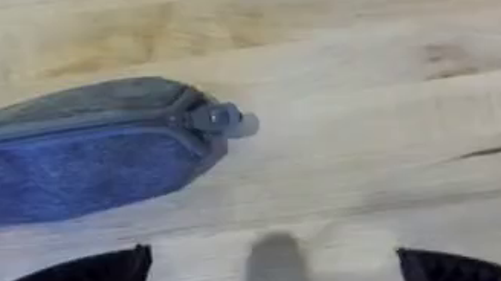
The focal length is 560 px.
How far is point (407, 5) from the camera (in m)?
0.417
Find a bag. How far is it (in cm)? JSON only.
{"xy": [100, 145], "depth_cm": 35.9}
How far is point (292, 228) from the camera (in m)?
0.413
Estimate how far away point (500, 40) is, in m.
0.408
